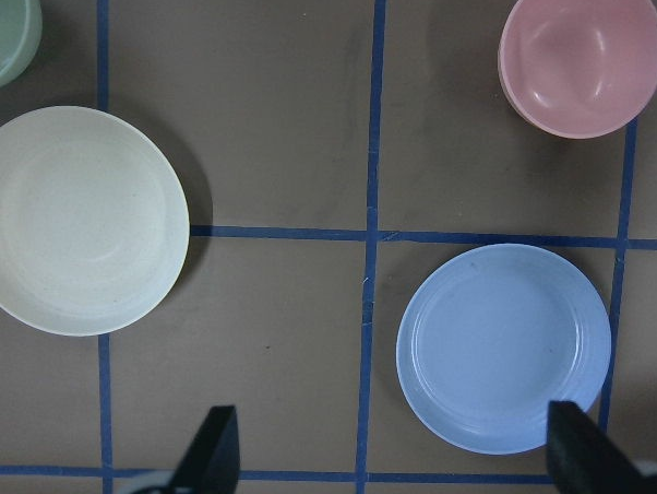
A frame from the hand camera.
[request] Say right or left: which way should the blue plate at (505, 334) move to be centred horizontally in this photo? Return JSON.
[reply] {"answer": "left"}
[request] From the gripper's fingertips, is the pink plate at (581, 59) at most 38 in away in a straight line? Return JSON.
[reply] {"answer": true}
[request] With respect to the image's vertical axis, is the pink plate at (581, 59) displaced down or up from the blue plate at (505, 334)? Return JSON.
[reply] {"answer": "up"}
